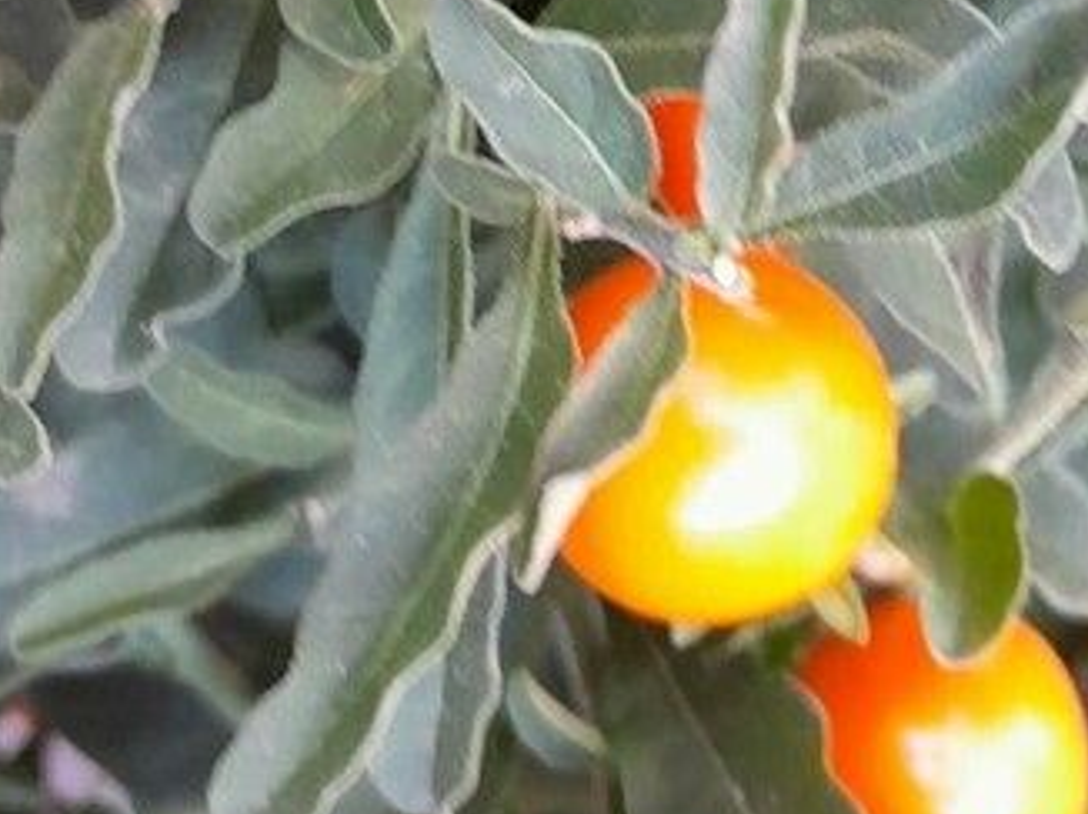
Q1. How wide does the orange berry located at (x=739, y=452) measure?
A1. Around 1.4 cm

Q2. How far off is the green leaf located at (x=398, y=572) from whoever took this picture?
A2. Around 16.5 cm

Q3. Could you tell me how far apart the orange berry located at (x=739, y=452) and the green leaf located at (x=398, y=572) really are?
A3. Around 1.4 cm

